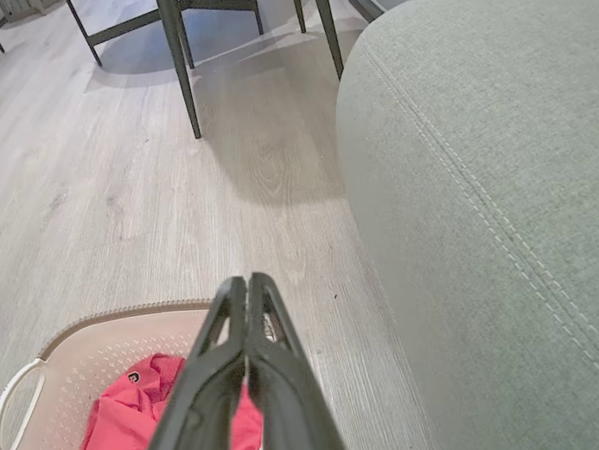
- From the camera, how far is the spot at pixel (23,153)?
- Around 1239 millimetres
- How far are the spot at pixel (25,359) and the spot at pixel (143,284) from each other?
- Around 231 millimetres
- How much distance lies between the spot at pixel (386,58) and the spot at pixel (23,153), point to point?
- Around 1257 millimetres
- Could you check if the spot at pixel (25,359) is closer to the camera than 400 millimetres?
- Nope
